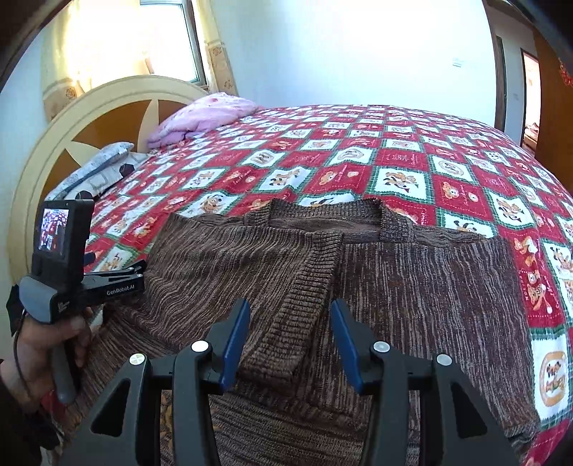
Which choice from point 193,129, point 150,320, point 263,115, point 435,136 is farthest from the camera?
point 263,115

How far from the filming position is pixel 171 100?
1055mm

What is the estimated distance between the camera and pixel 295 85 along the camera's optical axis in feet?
5.443

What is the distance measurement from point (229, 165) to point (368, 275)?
1.291ft

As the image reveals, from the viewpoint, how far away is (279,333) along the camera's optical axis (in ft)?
0.446

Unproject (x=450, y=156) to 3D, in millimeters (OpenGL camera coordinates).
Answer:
(324, 179, -326)

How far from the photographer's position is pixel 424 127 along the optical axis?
0.524 metres

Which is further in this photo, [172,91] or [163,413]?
[172,91]

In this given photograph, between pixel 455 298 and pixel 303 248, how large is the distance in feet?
0.445

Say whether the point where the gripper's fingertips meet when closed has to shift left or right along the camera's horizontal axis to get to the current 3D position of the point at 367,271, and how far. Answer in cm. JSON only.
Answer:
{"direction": "right", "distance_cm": 6.0}

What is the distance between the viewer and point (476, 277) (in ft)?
0.419

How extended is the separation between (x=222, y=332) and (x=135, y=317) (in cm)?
15.1

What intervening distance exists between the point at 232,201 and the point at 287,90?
198.4 centimetres

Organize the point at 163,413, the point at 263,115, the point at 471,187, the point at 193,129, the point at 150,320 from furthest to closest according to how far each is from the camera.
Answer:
1. the point at 263,115
2. the point at 193,129
3. the point at 471,187
4. the point at 150,320
5. the point at 163,413

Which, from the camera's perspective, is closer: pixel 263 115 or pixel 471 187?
pixel 471 187

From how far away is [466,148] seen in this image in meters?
0.370

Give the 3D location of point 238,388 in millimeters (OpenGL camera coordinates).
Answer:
(-31, -88, -113)

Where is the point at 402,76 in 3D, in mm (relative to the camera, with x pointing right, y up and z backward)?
(977, 1454, -1273)

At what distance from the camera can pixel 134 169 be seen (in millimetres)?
745

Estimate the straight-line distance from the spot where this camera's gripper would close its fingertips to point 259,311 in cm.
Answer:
3.4

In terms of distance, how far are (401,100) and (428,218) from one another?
192.1cm

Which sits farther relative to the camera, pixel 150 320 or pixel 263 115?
pixel 263 115

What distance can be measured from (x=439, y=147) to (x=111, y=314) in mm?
637

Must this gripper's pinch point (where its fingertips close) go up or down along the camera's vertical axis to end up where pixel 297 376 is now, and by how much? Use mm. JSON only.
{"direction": "down", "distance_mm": 41}

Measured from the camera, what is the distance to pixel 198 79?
1243mm

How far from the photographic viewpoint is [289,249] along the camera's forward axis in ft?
0.642

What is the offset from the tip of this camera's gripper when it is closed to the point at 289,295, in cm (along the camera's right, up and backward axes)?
(-0.1, 0.1, -2.8)
